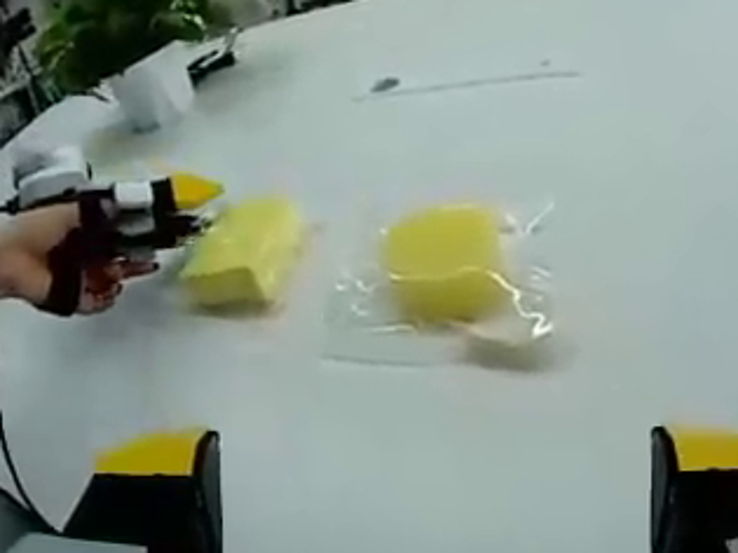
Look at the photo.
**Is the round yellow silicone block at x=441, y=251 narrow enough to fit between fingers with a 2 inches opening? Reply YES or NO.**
NO

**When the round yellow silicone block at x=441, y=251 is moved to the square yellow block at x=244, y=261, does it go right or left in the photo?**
left

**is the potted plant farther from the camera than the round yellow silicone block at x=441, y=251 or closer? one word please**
farther

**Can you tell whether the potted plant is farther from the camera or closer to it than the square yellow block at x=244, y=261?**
farther

